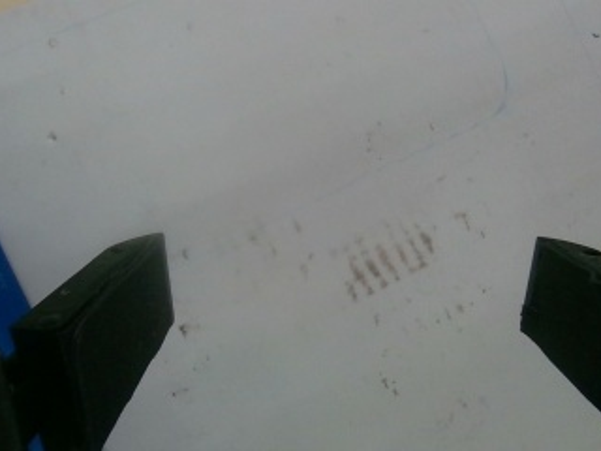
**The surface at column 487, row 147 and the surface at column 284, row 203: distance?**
16.0 cm

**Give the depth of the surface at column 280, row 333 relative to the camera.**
28.1 cm

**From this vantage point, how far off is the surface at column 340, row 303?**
28.6 cm

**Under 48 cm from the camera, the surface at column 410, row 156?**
yep

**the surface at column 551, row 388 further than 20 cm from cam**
yep

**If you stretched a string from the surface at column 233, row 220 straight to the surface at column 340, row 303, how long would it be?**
9.4 cm

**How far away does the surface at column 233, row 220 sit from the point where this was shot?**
28.2 cm

